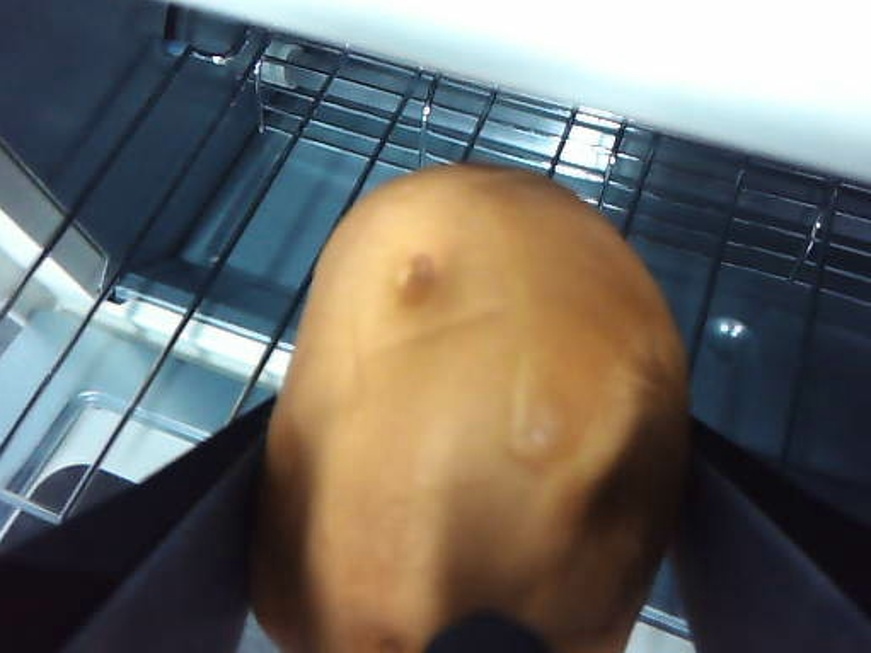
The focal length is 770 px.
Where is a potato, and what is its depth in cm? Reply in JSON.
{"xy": [479, 432], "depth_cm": 8.1}
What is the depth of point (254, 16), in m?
0.08
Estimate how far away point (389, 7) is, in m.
0.07
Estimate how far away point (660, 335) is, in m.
0.10
